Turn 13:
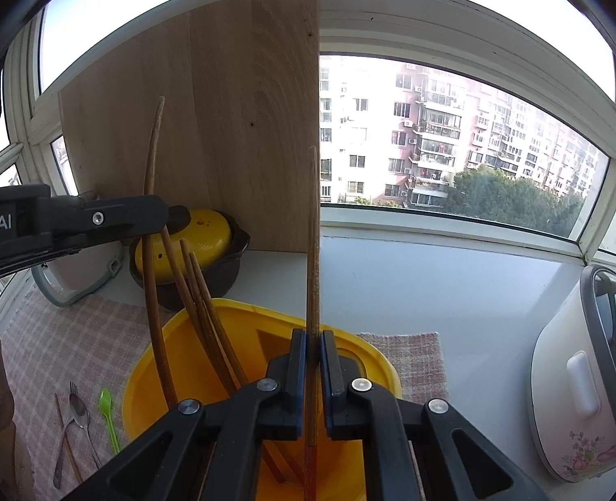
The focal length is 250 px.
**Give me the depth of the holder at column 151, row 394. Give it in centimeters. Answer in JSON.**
{"answer_cm": 11.5}

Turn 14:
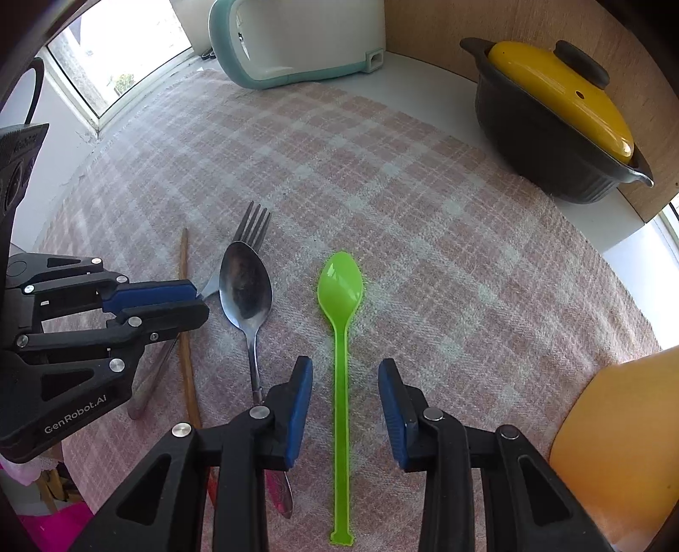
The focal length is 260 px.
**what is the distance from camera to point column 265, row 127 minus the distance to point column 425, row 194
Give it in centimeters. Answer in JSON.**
{"answer_cm": 3.7}

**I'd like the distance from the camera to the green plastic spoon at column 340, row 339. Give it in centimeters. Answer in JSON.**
{"answer_cm": 13.5}

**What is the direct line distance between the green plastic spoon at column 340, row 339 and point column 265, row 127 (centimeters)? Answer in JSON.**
{"answer_cm": 19.9}

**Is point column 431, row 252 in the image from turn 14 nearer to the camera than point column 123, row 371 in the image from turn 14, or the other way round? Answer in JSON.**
{"answer": "point column 123, row 371 in the image from turn 14"}

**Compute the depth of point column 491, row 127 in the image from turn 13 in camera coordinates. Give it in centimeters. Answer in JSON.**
{"answer_cm": 32.4}

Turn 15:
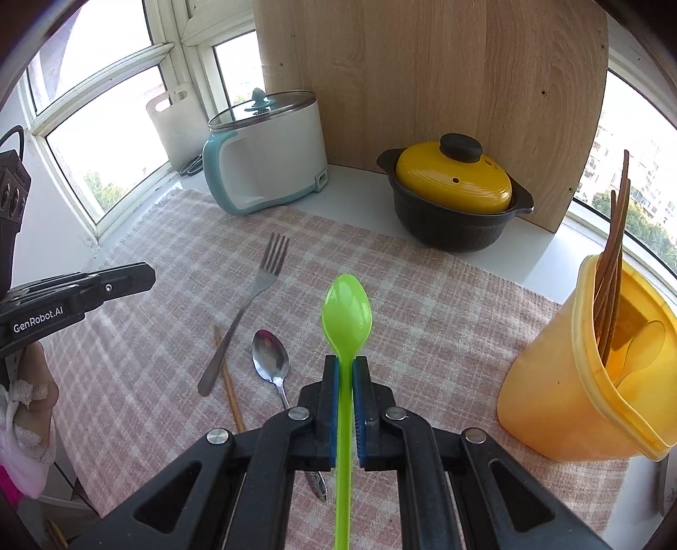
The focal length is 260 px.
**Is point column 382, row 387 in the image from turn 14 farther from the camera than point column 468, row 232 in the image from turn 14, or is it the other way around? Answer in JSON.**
{"answer": "point column 468, row 232 in the image from turn 14"}

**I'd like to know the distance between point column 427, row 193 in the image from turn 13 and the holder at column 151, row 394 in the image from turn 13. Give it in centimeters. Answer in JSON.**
{"answer_cm": 49.9}

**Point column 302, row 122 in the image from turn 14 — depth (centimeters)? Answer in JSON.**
{"answer_cm": 19.2}

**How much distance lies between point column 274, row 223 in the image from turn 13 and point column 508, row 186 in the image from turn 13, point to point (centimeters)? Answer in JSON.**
{"answer_cm": 47.3}

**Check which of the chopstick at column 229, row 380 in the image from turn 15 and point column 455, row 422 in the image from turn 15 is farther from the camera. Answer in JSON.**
{"answer": "chopstick at column 229, row 380 in the image from turn 15"}

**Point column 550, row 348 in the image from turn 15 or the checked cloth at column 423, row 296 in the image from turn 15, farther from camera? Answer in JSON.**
{"answer": "checked cloth at column 423, row 296 in the image from turn 15"}

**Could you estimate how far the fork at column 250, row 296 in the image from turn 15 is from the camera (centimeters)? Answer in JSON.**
{"answer_cm": 28.7}

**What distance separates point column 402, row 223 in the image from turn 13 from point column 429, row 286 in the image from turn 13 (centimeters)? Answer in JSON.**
{"answer_cm": 14.3}

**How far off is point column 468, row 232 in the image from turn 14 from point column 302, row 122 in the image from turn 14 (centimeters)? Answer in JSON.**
{"answer_cm": 16.6}

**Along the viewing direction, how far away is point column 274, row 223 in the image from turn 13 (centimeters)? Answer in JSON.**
{"answer_cm": 39.0}

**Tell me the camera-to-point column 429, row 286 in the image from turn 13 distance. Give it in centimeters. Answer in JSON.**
{"answer_cm": 35.0}

